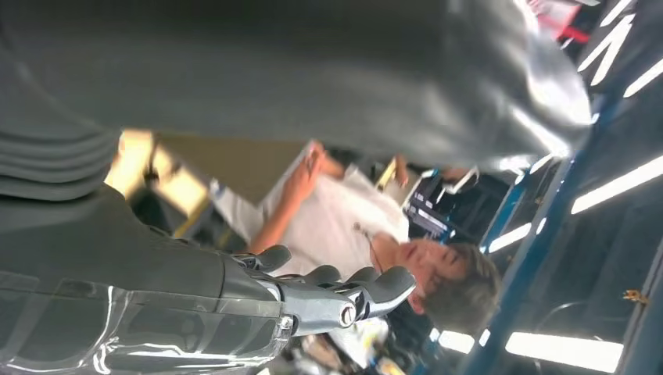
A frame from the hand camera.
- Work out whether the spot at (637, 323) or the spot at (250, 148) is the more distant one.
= spot at (637, 323)
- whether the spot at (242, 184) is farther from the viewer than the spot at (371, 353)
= No.
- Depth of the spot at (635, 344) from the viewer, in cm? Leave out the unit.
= 186
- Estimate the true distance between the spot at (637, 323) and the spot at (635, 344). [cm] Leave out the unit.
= 12
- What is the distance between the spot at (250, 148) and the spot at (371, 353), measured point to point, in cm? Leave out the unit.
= 190
